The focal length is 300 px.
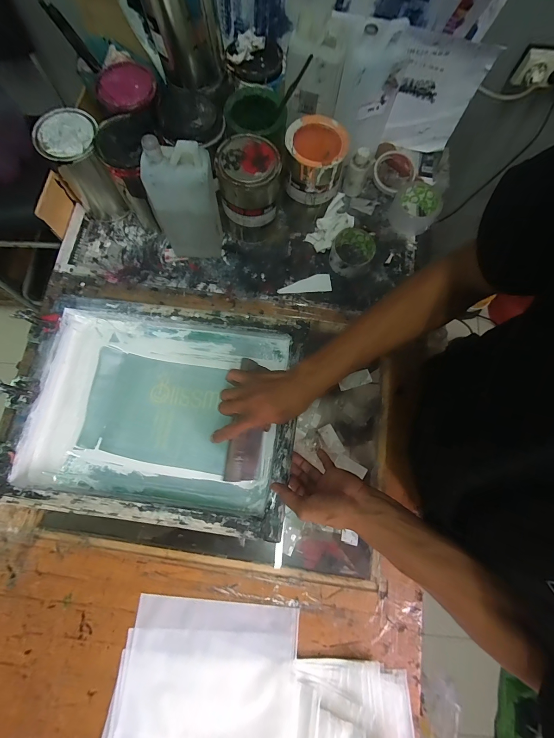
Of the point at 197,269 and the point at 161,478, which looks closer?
the point at 161,478

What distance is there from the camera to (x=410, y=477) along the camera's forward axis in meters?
0.52

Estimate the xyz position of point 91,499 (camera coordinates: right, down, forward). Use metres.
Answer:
(-0.283, 0.200, 0.464)

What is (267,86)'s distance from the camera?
0.55 m

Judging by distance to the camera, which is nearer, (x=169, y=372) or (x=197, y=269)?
(x=169, y=372)

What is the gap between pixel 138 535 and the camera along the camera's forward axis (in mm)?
503

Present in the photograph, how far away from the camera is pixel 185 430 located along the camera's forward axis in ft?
1.72

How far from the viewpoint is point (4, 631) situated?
46.3cm

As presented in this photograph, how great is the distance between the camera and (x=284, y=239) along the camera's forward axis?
63.3 cm

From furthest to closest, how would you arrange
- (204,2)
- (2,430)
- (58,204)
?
(58,204), (2,430), (204,2)

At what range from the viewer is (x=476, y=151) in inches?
33.61

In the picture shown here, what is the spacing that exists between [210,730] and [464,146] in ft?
4.44

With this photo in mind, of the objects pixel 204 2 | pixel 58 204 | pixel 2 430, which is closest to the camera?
pixel 204 2

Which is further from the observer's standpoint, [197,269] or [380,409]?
[197,269]

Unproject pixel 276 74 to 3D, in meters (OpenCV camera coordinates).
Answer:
(-0.001, -0.530, 0.545)

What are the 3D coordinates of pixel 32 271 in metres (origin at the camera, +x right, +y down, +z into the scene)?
(-0.966, -0.385, 1.199)

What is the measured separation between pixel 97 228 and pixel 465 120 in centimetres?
92.8

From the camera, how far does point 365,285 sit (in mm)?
615

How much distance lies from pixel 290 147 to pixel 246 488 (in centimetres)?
57.9

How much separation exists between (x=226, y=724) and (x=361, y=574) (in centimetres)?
27.8

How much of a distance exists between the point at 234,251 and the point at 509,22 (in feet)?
2.37

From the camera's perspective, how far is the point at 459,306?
369mm

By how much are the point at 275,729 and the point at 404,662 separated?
0.685 ft
